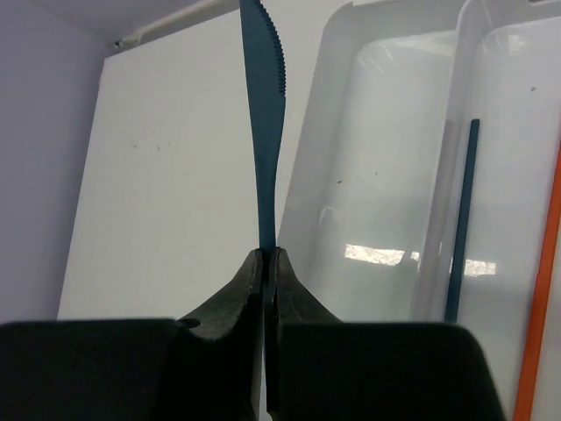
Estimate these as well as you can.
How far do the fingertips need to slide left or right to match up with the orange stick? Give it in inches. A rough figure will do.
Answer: 5 inches right
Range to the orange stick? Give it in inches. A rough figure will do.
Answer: 6 inches
